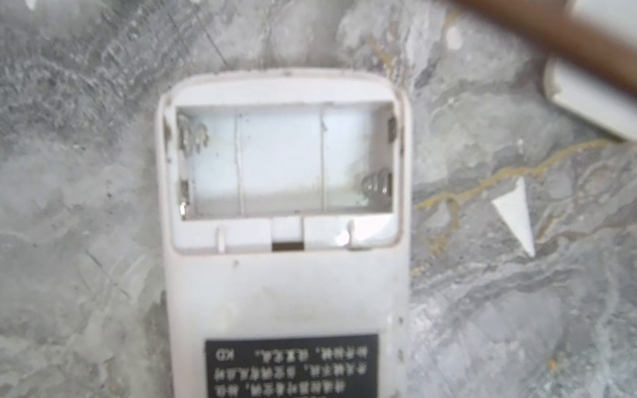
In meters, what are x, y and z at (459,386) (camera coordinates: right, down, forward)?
(0.040, 0.050, 0.101)

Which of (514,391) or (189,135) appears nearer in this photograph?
(189,135)

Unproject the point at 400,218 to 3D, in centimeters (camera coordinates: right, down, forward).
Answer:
(1.7, 0.4, 7.9)

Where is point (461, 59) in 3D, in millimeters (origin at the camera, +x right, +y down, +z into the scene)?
(36, -32, 98)

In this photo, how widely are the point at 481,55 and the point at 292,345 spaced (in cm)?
8.2

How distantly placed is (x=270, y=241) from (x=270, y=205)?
0.41 inches

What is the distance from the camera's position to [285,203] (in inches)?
3.30

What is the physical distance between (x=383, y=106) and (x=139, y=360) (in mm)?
83

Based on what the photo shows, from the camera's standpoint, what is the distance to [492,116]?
0.10 meters

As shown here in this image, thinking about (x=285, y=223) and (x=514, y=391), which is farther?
(x=514, y=391)

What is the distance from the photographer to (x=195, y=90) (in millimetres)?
75

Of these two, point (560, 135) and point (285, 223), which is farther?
point (560, 135)

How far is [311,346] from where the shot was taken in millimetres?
74

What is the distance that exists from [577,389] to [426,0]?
0.359ft

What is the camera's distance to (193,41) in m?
0.09

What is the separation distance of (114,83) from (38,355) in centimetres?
6.7

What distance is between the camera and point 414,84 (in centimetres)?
9.7

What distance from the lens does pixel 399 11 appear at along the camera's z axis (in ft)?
0.31

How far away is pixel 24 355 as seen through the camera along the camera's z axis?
83mm

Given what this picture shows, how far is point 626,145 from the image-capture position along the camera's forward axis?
106 millimetres
